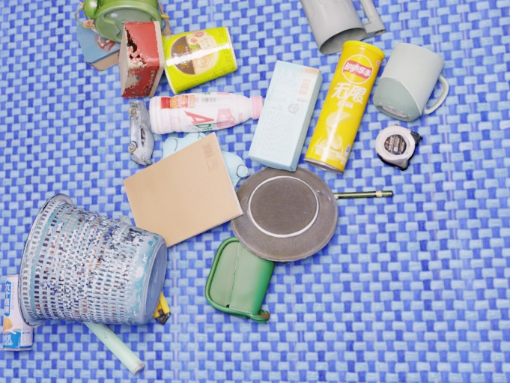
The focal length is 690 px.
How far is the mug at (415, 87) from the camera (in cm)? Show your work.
Edge pixels: (430, 50), (397, 119)
Actual size across the line of sight ≈ 12.4 cm
Apparent size = √((430 − 397)² + (119 − 50)²) = 76 px
Distance from the camera = focal length × actual size / apparent size = 690 × 12.4 / 76 = 112.6 cm
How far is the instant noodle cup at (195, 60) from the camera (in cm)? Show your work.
Edge pixels: (164, 67), (234, 52)
Actual size across the line of sight ≈ 12.7 cm
Apparent size = √((234 − 164)² + (67 − 52)²) = 72 px
Distance from the camera = focal length × actual size / apparent size = 690 × 12.7 / 72 = 121.7 cm
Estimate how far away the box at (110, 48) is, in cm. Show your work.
Edge pixels: (76, 36), (171, 31)
Actual size across the line of sight ≈ 17.8 cm
Apparent size = √((171 − 76)² + (36 − 31)²) = 95 px
Distance from the camera = focal length × actual size / apparent size = 690 × 17.8 / 95 = 129.3 cm
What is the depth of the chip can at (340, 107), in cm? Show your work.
Edge pixels: (367, 43), (323, 168)
Actual size across the line of sight ≈ 22.0 cm
Apparent size = √((367 − 323)² + (168 − 43)²) = 133 px
Distance from the camera = focal length × actual size / apparent size = 690 × 22.0 / 133 = 114.1 cm
